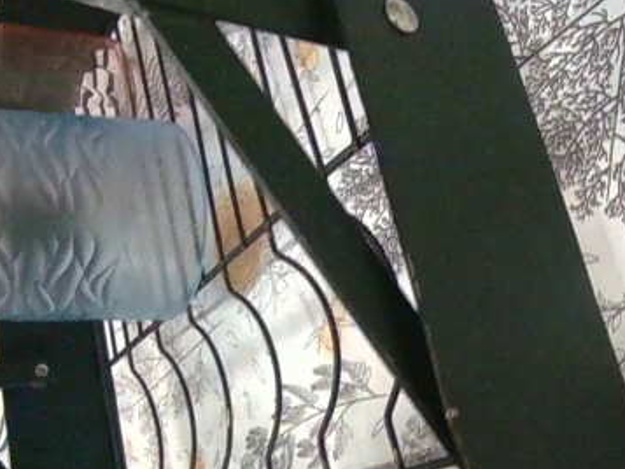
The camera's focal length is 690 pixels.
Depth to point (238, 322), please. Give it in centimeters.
30.4 centimetres
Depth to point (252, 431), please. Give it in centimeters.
29.6 centimetres
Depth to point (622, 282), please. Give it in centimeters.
15.2 centimetres
